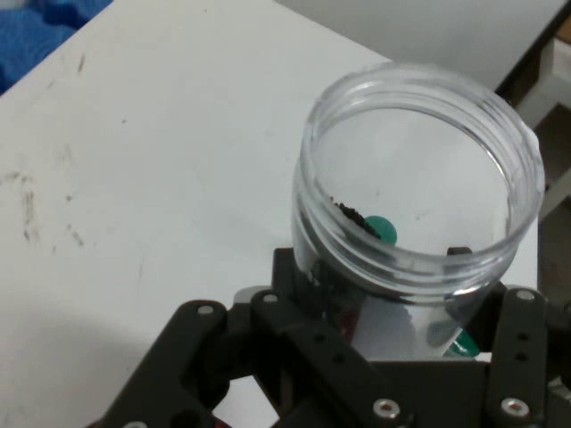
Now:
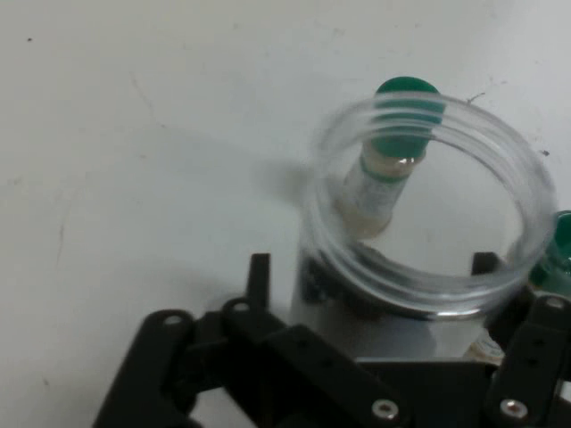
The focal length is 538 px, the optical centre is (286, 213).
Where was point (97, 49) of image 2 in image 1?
[171, 138]
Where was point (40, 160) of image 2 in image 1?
[129, 216]
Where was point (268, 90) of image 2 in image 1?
[285, 188]
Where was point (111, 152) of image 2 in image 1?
[176, 217]
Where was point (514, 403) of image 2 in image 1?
on the gripper
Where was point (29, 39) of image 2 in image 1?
[124, 121]
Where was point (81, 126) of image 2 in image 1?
[157, 195]
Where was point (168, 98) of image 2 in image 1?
[216, 183]
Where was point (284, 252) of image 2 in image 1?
hidden
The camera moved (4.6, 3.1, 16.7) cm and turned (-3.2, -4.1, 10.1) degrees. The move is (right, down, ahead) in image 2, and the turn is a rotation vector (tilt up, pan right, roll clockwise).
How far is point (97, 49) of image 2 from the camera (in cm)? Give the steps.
In image 1: (171, 138)
Lens distortion: small
Corrected for the turn = (171, 138) rotated by (3.2, 4.1, -10.1) degrees = (196, 126)
Shift in x = 196 − 97 = 99 px
Pixels from centre = 196 − 286 = -90 px
Depth = (focal length × move right − pixels from centre × move ahead) ÷ shift = (538 × 4.6 − (-90) × 16.7) ÷ 99 = (2474.8 − (-1503)) ÷ 99 = 3977.8 ÷ 99 = 40.2 cm
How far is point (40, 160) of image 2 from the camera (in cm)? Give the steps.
In image 1: (129, 216)
Lens distortion: small
Corrected for the turn = (129, 216) rotated by (3.2, 4.1, -10.1) degrees = (170, 210)
Shift in x = 170 − 40 = 130 px
Pixels from centre = 170 − 286 = -116 px
Depth = (focal length × move right − pixels from centre × move ahead) ÷ shift = (538 × 4.6 − (-116) × 16.7) ÷ 130 = (2474.8 − (-1937.2)) ÷ 130 = 4412 ÷ 130 = 33.9 cm
